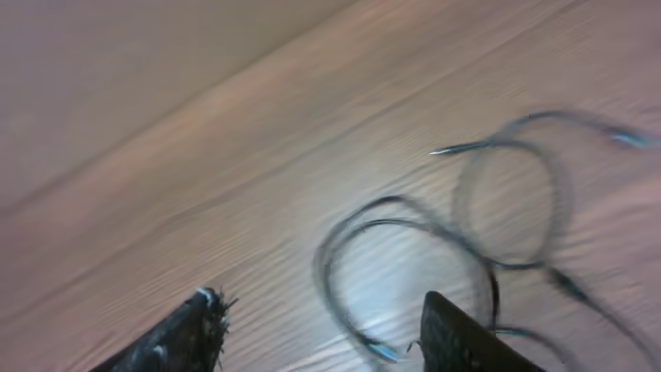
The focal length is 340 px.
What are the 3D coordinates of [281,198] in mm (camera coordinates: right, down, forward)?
(-56, 17, 407)

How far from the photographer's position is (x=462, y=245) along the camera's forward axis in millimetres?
339

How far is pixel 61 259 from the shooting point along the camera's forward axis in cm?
47.0

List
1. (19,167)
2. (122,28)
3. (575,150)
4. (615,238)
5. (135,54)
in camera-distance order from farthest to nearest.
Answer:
(19,167), (135,54), (122,28), (575,150), (615,238)

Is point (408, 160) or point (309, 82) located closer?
point (408, 160)

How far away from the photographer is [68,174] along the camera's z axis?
510 millimetres

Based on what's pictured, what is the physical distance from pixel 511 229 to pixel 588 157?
0.346ft

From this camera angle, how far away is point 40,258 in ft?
1.576

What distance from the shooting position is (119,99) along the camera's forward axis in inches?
17.36

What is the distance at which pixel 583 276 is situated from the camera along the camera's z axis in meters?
0.303

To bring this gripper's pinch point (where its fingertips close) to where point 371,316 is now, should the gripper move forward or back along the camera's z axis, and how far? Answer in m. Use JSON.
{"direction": "forward", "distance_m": 0.246}

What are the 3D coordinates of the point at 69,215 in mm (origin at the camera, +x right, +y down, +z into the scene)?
(-381, 46, 490)

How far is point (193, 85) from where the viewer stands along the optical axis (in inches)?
18.56

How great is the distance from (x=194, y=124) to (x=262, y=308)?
0.274m

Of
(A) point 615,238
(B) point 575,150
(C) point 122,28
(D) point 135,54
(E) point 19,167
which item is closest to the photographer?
(A) point 615,238

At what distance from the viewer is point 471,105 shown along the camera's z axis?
379 millimetres

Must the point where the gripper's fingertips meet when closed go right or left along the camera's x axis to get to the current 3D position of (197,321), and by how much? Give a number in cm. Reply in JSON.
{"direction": "left", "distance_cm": 3.0}

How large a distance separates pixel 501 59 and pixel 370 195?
220mm

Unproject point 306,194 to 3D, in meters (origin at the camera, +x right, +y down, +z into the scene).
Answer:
(-0.025, 0.012, 0.400)

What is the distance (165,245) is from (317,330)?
0.226 metres

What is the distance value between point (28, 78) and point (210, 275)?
30.1cm

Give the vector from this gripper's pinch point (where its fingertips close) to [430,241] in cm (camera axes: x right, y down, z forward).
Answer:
(10.7, 2.4, 25.3)

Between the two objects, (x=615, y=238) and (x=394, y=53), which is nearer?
(x=615, y=238)

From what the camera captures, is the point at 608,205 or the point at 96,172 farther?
the point at 96,172

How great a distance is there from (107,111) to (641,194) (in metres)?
0.616

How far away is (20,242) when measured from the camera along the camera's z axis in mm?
501

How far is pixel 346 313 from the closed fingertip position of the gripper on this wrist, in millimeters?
273
